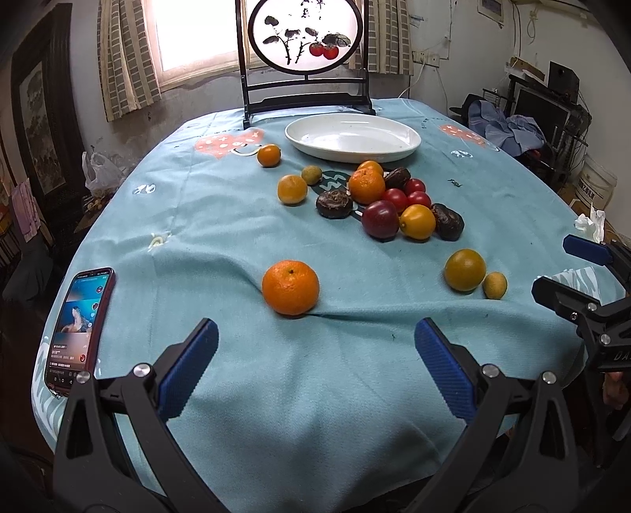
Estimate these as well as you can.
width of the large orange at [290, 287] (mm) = 43
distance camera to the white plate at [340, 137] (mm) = 446
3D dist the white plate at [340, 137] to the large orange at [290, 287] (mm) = 378
